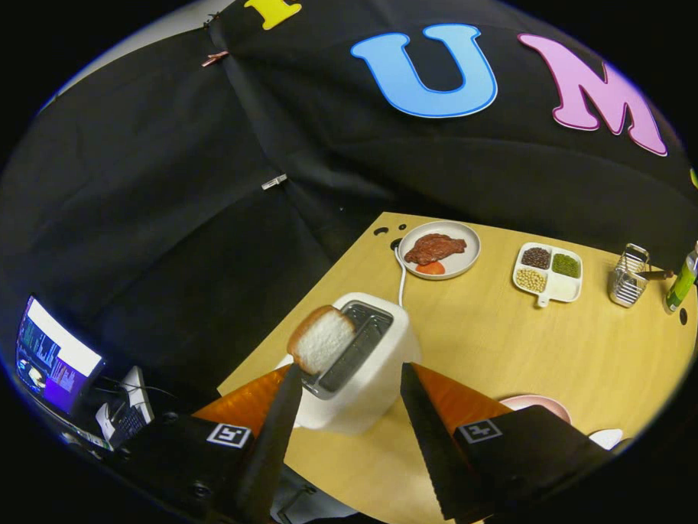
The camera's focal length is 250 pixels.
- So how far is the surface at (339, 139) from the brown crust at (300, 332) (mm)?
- ~699 mm.
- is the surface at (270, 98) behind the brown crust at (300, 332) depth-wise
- Yep.
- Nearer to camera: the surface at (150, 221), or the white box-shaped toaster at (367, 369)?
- The white box-shaped toaster at (367, 369).
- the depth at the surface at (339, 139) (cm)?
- ~71.9 cm.
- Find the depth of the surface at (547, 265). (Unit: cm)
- ~42.5 cm.
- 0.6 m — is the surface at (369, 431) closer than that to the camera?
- Yep.
